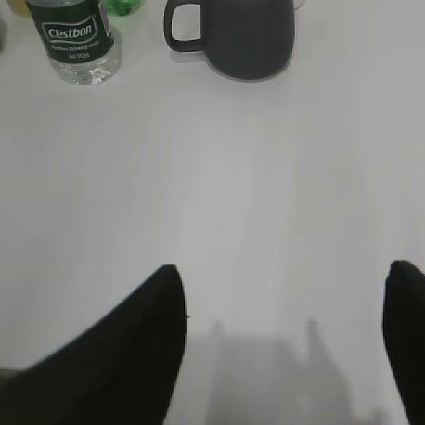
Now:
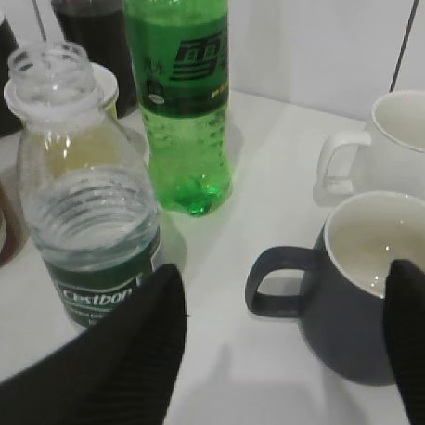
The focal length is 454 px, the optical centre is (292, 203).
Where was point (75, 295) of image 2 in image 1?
[56, 31]
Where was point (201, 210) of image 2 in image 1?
[125, 12]
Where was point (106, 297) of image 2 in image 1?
[76, 30]
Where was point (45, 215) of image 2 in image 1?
out of view
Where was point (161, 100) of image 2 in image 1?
out of view
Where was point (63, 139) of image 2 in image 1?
out of view
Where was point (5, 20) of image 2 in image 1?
out of view
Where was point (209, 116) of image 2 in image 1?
out of view
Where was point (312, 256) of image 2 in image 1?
out of view
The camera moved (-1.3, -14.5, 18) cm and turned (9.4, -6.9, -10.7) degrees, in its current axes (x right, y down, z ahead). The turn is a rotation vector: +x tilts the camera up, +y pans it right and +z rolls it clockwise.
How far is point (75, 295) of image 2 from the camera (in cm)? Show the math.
In image 1: (56, 31)
Lens distortion: small
Corrected for the turn = (56, 31) rotated by (-9.4, 6.9, 10.7) degrees = (157, 86)
Shift in y = 86 − 295 = -209 px
Pixels from centre = 86 − 203 = -117 px
Depth = (focal length × move down − pixels from centre × move ahead) ÷ shift = (454 × (-14.5) − (-117) × 18) ÷ (-209) = (-6583 − (-2106)) ÷ (-209) = -4477 ÷ (-209) = 21.4 cm
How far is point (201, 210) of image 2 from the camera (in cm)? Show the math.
In image 1: (125, 12)
Lens distortion: small
Corrected for the turn = (125, 12) rotated by (-9.4, 6.9, 10.7) degrees = (220, 79)
Shift in y = 79 − 210 = -131 px
Pixels from centre = 79 − 203 = -124 px
Depth = (focal length × move down − pixels from centre × move ahead) ÷ shift = (454 × (-14.5) − (-124) × 18) ÷ (-131) = (-6583 − (-2232)) ÷ (-131) = -4351 ÷ (-131) = 33.2 cm
